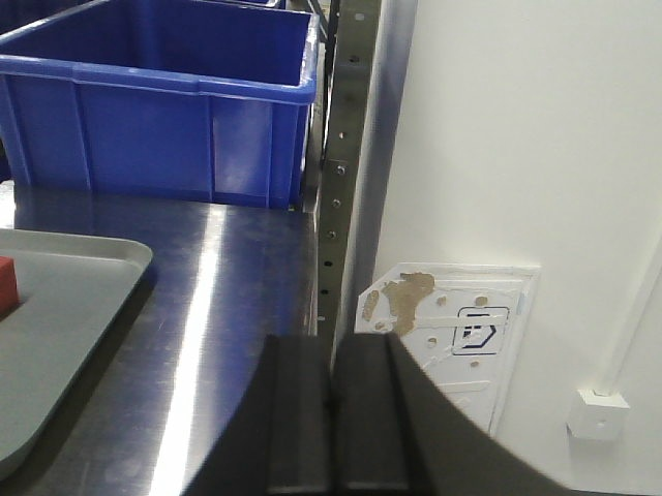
Of the pair the spot at pixel (x=386, y=212) and the spot at pixel (x=40, y=152), the one farther out is the spot at pixel (x=386, y=212).
Of the spot at pixel (x=480, y=78) and the spot at pixel (x=143, y=33), the one in front from the camera's view is the spot at pixel (x=480, y=78).
The camera is separated from the spot at pixel (x=568, y=361) by 94.3 centimeters.
As the crow flies, the spot at pixel (x=40, y=152) to the spot at pixel (x=143, y=33) is 41.1 centimeters.
As the crow flies, the spot at pixel (x=386, y=212) to the spot at pixel (x=480, y=78) is 24.1 centimeters.
The photo places the spot at pixel (x=398, y=91) at a depth of 76.4 centimeters.
In camera coordinates, the spot at pixel (x=492, y=235) has a depth of 84.2 centimeters.
